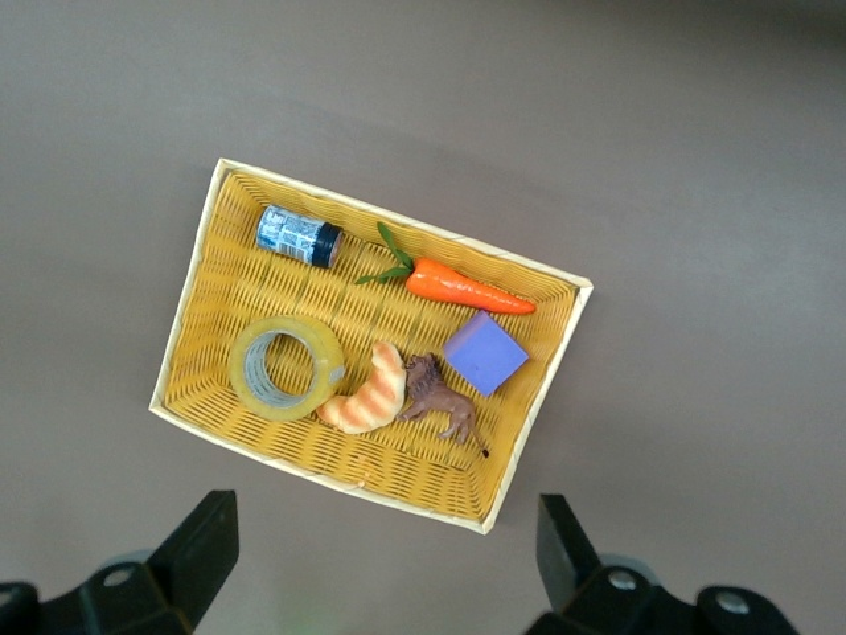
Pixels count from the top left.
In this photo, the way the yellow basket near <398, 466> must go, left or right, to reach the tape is left.
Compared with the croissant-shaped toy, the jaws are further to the right in the image.
